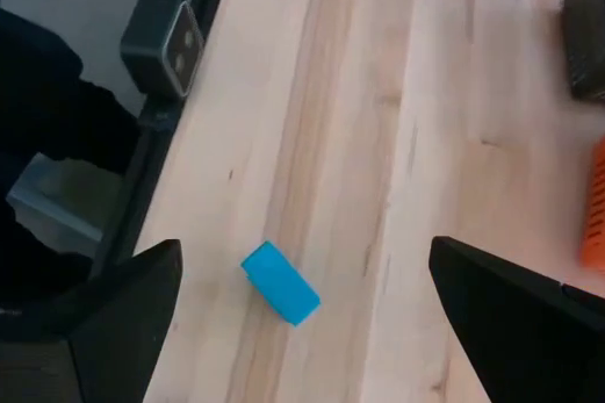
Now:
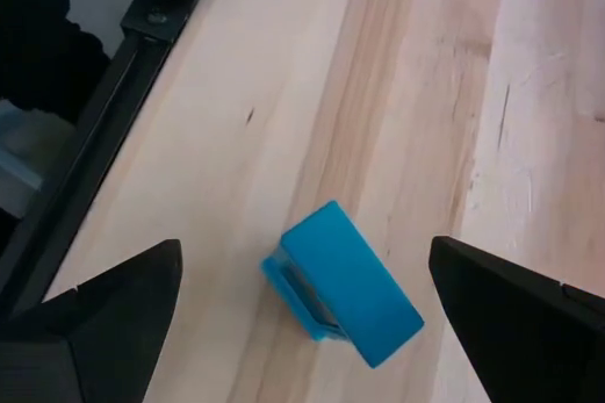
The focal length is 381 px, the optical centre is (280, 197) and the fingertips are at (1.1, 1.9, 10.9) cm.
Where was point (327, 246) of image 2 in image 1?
[269, 267]
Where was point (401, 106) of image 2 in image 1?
[335, 153]
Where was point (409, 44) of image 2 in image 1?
[339, 106]
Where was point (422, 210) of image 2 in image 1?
[354, 226]
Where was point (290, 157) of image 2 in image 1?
[260, 201]
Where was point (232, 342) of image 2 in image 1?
[232, 329]
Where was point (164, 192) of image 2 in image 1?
[180, 233]
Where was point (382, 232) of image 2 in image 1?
[326, 245]
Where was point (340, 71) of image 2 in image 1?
[290, 134]
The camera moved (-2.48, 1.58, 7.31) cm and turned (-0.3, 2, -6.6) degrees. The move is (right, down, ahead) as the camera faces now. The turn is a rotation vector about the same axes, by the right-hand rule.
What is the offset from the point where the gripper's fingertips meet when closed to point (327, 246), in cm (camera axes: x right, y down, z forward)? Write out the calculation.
In image 1: (269, 267)
Lens distortion: small
Without the rotation = (269, 267) rotated by (0.3, -2, 6.6) degrees = (248, 263)
Shift in x = 248 - 327 = -79 px
Pixels from centre = 248 - 280 = -32 px
Depth = (focal length * move right - pixels from centre * move ahead) / shift = (381 * (-2.48) - (-32) * 7.31) / (-79) = (-944.88 - (-233.92)) / (-79) = -710.96 / (-79) = 9.0 cm
Right of the camera = (x - centre x) * depth / focal length = (327 - 280) * 9.0 / 381 = 1.1 cm
Down from the camera = (y - centre y) * depth / focal length = (246 - 197) * 9.0 / 381 = 1.2 cm
Offset = (right, down, depth) - fingertips = (1.1, 1.2, 9.0) - (1.1, 1.9, 10.9) = (0.0, -0.7, -1.9) cm
If I closed now, would that point be between the fingertips? maybe
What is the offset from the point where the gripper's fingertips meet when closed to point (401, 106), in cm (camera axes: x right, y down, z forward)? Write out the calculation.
In image 1: (335, 153)
Lens distortion: small
Without the rotation = (335, 153) rotated by (0.3, -2, 6.6) degrees = (326, 157)
Shift in x = 326 - 401 = -75 px
Pixels from centre = 326 - 280 = 46 px
Depth = (focal length * move right - pixels from centre * move ahead) / shift = (381 * (-2.48) - 46 * 7.31) / (-75) = (-944.88 - 336.26) / (-75) = -1281.14 / (-75) = 17.1 cm
Right of the camera = (x - centre x) * depth / focal length = (401 - 280) * 17.1 / 381 = 5.4 cm
Down from the camera = (y - centre y) * depth / focal length = (106 - 197) * 17.1 / 381 = -4.1 cm
Offset = (right, down, depth) - fingertips = (5.4, -4.1, 17.1) - (1.1, 1.9, 10.9) = (4.3, -6.0, 6.2) cm
If I closed now, would that point be between the fingertips? no
